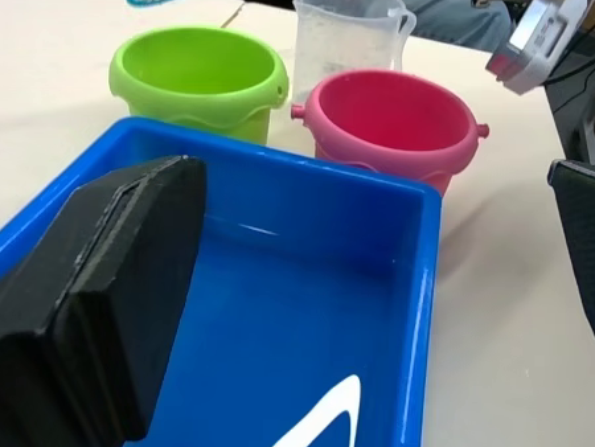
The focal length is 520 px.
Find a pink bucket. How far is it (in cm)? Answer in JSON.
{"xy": [382, 121], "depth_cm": 41.2}
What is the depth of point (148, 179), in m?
0.076
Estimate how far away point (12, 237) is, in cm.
23.5
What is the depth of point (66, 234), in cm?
6.4
